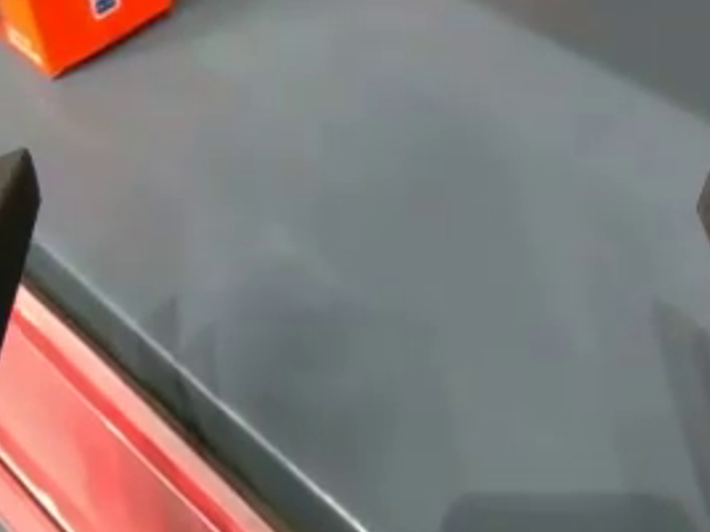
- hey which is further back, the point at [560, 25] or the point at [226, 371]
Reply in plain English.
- Of the point at [560, 25] and the point at [226, 371], the one farther from the camera is the point at [560, 25].
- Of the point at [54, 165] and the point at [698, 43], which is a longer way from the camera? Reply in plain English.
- Between the point at [54, 165] and the point at [698, 43], the object deeper in the scene is the point at [698, 43].
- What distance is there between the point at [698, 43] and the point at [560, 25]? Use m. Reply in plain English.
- The point at [698, 43] and the point at [560, 25] sit about 0.040 metres from each other.
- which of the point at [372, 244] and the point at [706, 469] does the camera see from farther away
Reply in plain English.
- Between the point at [372, 244] and the point at [706, 469], the greater distance from the camera belongs to the point at [372, 244].
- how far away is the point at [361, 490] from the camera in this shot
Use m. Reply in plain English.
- Looking through the camera, the point at [361, 490] is about 0.172 metres away.
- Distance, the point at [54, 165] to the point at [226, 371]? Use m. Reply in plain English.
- A straight line from the point at [54, 165] to the point at [226, 371] would be 0.076 metres long.
